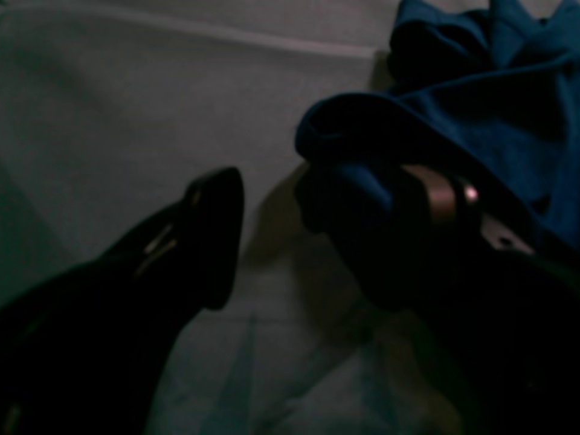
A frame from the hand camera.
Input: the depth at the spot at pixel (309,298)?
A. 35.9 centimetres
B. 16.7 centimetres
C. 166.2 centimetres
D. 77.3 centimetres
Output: B. 16.7 centimetres
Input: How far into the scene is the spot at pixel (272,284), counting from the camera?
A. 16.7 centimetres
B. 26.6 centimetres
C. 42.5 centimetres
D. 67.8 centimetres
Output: A. 16.7 centimetres
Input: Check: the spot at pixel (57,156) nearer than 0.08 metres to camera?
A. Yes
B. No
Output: B. No
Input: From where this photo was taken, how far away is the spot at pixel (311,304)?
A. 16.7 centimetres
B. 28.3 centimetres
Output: A. 16.7 centimetres
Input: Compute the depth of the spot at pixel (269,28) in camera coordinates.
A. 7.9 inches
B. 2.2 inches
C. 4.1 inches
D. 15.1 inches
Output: A. 7.9 inches
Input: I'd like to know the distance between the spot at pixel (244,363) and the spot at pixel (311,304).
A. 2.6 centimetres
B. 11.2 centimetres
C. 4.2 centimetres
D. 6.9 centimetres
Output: C. 4.2 centimetres
